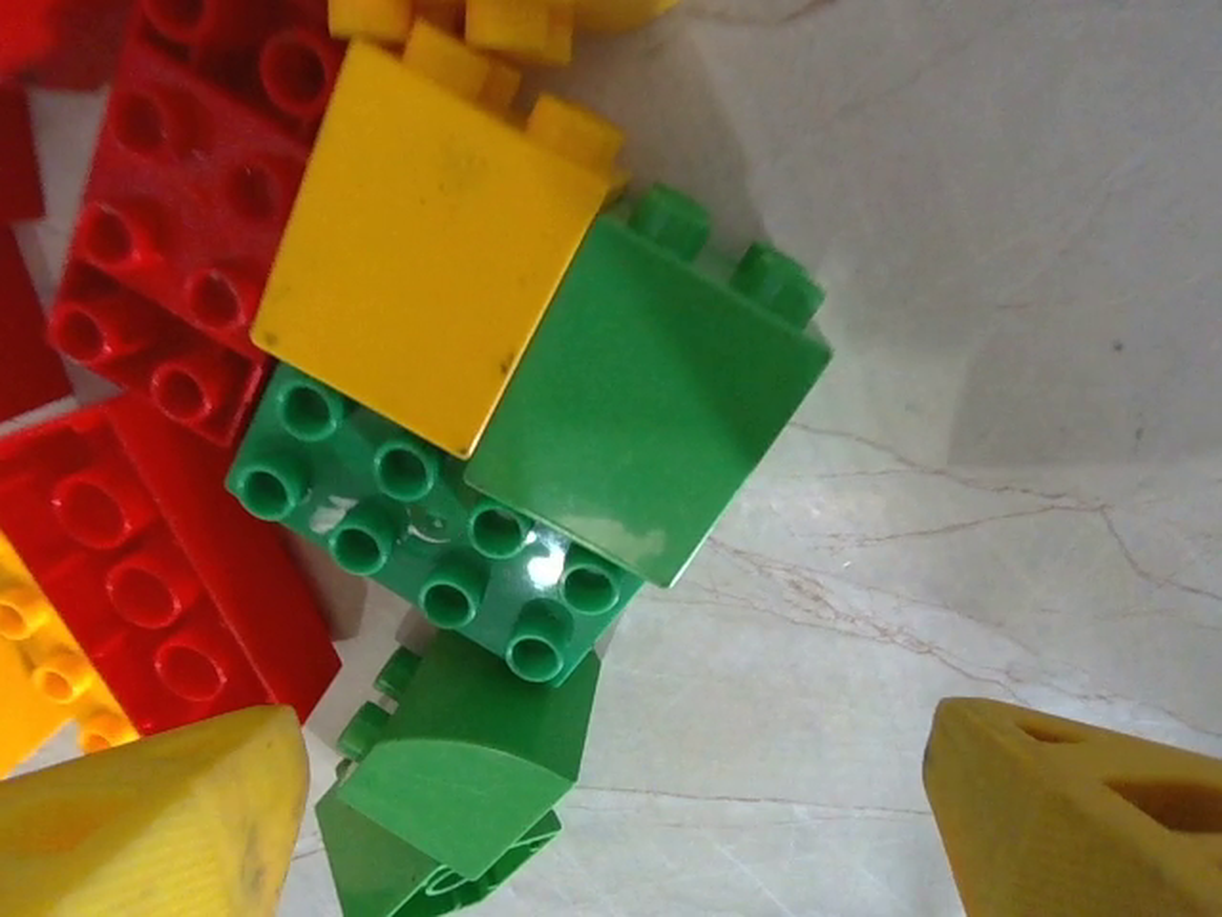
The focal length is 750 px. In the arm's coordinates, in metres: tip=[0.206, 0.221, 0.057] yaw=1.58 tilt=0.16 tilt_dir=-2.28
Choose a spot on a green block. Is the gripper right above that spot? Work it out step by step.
Green block: at (650, 392)
Going straight down, the gripper lands at: (632, 631)
Gap right in the image ≈ 0.003 m
Gap up in the image ≈ 0.041 m
Image right, in the arm's axes = (cos(yaw), sin(yaw)) = (cos(1.58), sin(1.58)) = (-0.009, 1.000)
Image up, in the arm's axes = (-sin(yaw), cos(yaw)) = (-1.000, -0.009)
Move = gap right · image right + gap up · image up = 0.003 · (-0.009, 1.000) + 0.041 · (-1.000, -0.009) = (-0.041, 0.003) m
Goal = tip + move = (0.206, 0.221) + (-0.041, 0.003) = (0.165, 0.224) m
Length of the move = √((-0.041)² + 0.003²) = 0.041 m
Lined up (within 0.02 m)? 0.041 ≥ 0.02, so no
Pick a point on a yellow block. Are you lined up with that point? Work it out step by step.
Yellow block: at (430, 237)
Going straight down, the gripper lands at: (632, 631)
Gap right in the image ≈ -0.021 m
Gap up in the image ≈ 0.059 m
Image right, in the arm's axes = (cos(yaw), sin(yaw)) = (cos(1.58), sin(1.58)) = (-0.009, 1.000)
Image up, in the arm's axes = (-sin(yaw), cos(yaw)) = (-1.000, -0.009)
Move = gap right · image right + gap up · image up = -0.021 · (-0.009, 1.000) + 0.059 · (-1.000, -0.009) = (-0.059, -0.022) m
Goal = tip + move = (0.206, 0.221) + (-0.059, -0.022) = (0.147, 0.199) m
Length of the move = √((-0.059)² + (-0.022)²) = 0.063 m
Lined up (within 0.02 m)? 0.063 ≥ 0.02, so no
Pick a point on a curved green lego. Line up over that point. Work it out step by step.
Curved green lego: at (461, 767)
Going straight down, the gripper lands at: (632, 631)
Gap right in the image ≈ -0.026 m
Gap up in the image ≈ -0.021 m
Image right, in the arm's axes = (cos(yaw), sin(yaw)) = (cos(1.58), sin(1.58)) = (-0.009, 1.000)
Image up, in the arm's axes = (-sin(yaw), cos(yaw)) = (-1.000, -0.009)
Move = gap right · image right + gap up · image up = -0.026 · (-0.009, 1.000) + (-0.021) · (-1.000, -0.009) = (0.021, -0.026) m
Goal = tip + move = (0.206, 0.221) + (0.021, -0.026) = (0.227, 0.195) m
Length of the move = √(0.021² + (-0.026)²) = 0.033 m
Lined up before the move (within 0.02 m)? 0.033 ≥ 0.02, so no
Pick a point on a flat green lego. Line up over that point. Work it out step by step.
Flat green lego: at (430, 526)
Going straight down, the gripper lands at: (632, 631)
Gap right in the image ≈ -0.031 m
Gap up in the image ≈ 0.016 m
Image right, in the arm's axes = (cos(yaw), sin(yaw)) = (cos(1.58), sin(1.58)) = (-0.009, 1.000)
Image up, in the arm's axes = (-sin(yaw), cos(yaw)) = (-1.000, -0.009)
Move = gap right · image right + gap up · image up = -0.031 · (-0.009, 1.000) + 0.016 · (-1.000, -0.009) = (-0.016, -0.031) m
Goal = tip + move = (0.206, 0.221) + (-0.016, -0.031) = (0.190, 0.190) m
Length of the move = √((-0.016)² + (-0.031)²) = 0.035 m
Lined up before the move (within 0.02 m)? 0.035 ≥ 0.02, so no
